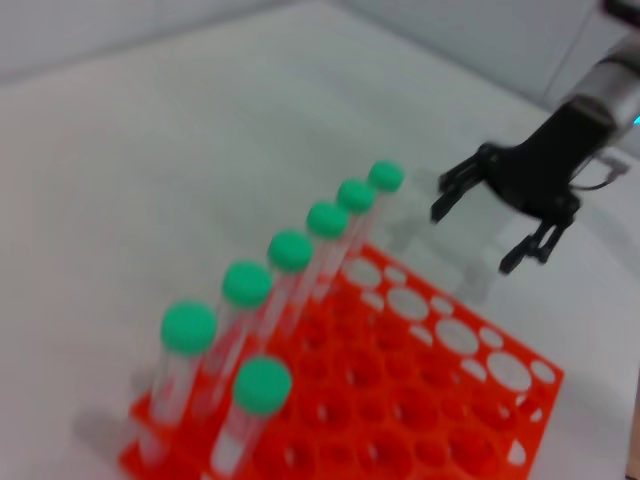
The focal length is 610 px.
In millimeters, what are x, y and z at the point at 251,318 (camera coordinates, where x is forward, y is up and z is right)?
(273, -34, -28)

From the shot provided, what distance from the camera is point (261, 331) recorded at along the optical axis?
323 millimetres

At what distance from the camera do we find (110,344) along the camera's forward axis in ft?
1.170

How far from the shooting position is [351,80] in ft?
2.469

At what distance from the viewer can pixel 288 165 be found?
0.563 meters

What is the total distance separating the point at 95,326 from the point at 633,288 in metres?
0.500

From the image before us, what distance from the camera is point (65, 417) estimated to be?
316 millimetres

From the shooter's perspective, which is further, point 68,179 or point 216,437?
point 68,179

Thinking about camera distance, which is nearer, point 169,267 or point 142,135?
point 169,267

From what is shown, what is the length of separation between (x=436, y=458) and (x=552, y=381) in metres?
0.118

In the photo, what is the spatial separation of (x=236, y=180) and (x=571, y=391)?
1.024 feet

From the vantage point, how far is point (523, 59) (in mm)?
879

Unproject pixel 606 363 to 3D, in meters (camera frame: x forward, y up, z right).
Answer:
(0.498, -0.098, 0.237)

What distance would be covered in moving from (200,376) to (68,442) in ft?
0.250

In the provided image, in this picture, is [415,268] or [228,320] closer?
[228,320]

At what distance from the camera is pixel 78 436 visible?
31.1cm

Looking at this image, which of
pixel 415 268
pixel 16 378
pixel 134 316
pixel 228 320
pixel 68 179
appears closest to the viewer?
pixel 228 320

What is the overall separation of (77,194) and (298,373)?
0.224m

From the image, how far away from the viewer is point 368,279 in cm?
39.9

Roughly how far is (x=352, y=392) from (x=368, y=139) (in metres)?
0.381

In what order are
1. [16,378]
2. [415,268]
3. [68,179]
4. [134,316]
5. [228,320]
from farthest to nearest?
1. [415,268]
2. [68,179]
3. [134,316]
4. [16,378]
5. [228,320]

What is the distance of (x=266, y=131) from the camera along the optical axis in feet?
1.954

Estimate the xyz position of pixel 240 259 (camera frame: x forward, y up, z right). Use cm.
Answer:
(44.9, -1.3, -5.4)
